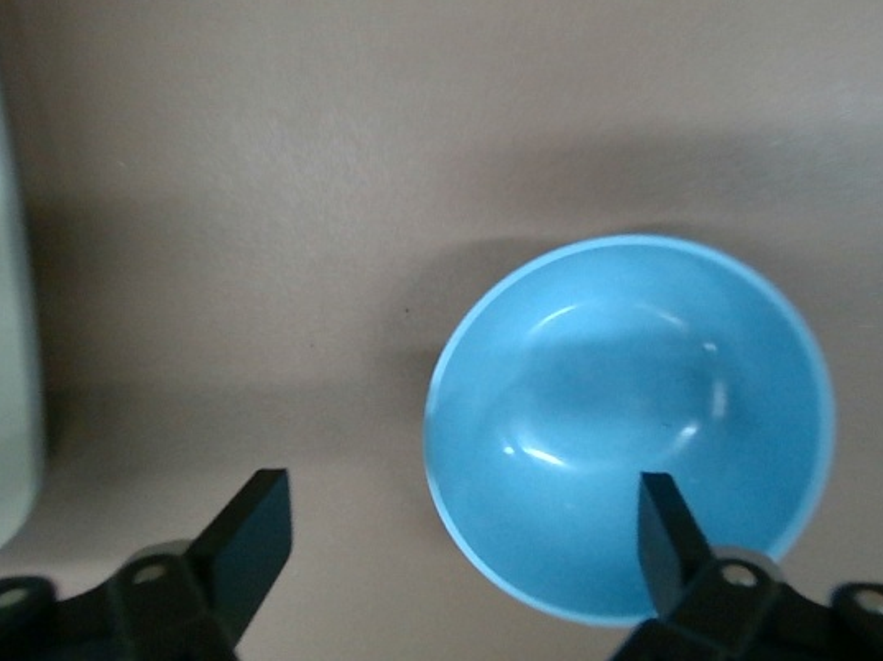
How far left or right should I steer the arm to line up with the blue bowl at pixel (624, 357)? Answer in a sentence.
The side offset from the fingertips to the blue bowl works out to 0.056m right.
tcp to the blue bowl along the approach axis, how far
Answer in a sentence.
The forward distance from the fingertips along the approach axis to the blue bowl is 0.080m.
Self-check: in my camera frame, up or down to aim at the blue bowl? Answer in a sentence.
To point straight at the blue bowl, the robot's hand shifts in its camera picture up.
